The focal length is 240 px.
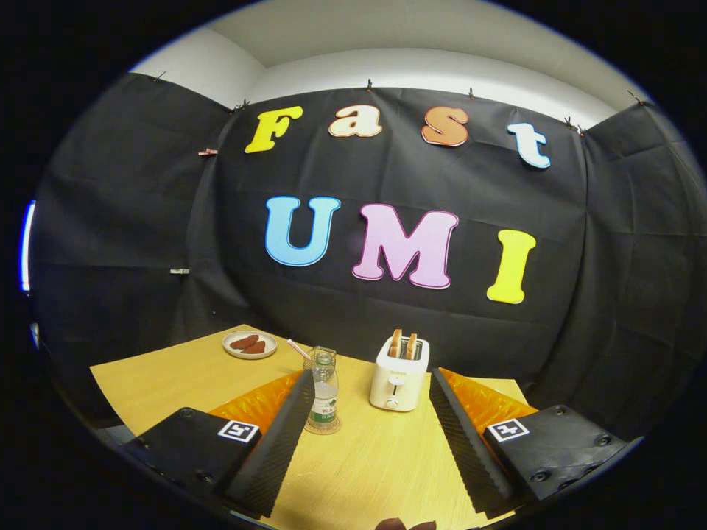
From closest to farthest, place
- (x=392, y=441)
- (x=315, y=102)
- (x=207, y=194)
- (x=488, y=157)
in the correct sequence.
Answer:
(x=392, y=441), (x=488, y=157), (x=315, y=102), (x=207, y=194)

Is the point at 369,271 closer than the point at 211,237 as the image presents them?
Yes

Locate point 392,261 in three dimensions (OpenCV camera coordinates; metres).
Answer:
(0.135, -0.014, 0.825)

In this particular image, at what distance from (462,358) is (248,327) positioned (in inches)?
35.37

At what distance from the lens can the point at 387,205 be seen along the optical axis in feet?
2.737

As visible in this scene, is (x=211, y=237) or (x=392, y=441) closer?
(x=392, y=441)

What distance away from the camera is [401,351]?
581 millimetres

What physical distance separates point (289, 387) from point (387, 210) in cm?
79.4

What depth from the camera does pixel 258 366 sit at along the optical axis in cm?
64.2

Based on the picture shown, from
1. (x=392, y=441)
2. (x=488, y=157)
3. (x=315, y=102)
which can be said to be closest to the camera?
(x=392, y=441)

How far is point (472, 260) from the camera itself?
752 mm

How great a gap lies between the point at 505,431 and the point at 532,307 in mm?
876

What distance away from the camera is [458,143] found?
0.762 metres

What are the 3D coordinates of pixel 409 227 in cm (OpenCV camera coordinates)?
(19.3, -14.9, 81.2)

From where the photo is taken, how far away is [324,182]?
0.906 metres

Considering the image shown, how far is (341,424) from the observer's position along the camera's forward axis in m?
0.405

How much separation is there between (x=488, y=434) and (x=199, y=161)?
153.7 centimetres

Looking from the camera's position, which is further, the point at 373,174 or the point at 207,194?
the point at 207,194

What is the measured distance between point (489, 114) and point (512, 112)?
0.438 feet

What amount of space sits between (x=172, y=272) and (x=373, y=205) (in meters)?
1.058

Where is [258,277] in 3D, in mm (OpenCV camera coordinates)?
(-412, 57, 993)

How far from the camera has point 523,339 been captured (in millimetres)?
692

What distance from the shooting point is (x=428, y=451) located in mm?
308
